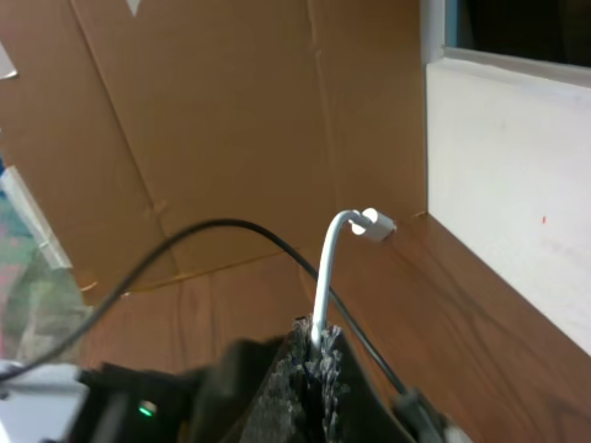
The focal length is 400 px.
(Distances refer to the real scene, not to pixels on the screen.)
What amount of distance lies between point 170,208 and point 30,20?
389 millimetres

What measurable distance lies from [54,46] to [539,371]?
90.9 cm

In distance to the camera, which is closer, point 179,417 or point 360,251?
point 179,417

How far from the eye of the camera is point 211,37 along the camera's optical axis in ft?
2.302

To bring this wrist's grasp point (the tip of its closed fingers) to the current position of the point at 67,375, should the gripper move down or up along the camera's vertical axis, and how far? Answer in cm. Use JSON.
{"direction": "down", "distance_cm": 5.6}

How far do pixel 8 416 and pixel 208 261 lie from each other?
27.91 inches

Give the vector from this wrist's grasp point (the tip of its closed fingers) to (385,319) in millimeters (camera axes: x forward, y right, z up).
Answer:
(607, 158, -139)

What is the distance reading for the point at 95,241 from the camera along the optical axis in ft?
2.754

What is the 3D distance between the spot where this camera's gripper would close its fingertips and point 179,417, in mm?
199

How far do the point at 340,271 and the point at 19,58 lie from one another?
686 millimetres

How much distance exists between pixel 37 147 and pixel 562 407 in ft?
3.041

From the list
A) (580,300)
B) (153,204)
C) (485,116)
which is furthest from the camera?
(153,204)

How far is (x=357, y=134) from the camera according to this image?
83.9 cm

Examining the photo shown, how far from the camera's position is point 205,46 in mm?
706

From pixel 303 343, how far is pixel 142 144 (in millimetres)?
755

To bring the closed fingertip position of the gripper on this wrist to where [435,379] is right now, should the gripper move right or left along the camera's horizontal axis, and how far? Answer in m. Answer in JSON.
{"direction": "right", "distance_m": 0.204}

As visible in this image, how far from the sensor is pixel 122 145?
0.758 m

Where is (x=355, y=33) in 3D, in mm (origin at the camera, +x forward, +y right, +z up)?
(745, 113, 354)

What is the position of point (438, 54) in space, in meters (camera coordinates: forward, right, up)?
(0.790, 0.289, 0.336)

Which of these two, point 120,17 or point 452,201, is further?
point 452,201

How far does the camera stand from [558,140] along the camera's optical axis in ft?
1.719

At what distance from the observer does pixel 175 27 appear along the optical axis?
68.3 cm

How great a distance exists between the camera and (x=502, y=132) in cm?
62.7

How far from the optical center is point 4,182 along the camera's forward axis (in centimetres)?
75.2

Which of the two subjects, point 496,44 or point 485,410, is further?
point 496,44

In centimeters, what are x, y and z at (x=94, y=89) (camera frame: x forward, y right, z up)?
(70.4, -35.1, 23.2)

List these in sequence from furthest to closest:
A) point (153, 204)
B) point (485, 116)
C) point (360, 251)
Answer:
point (360, 251), point (153, 204), point (485, 116)
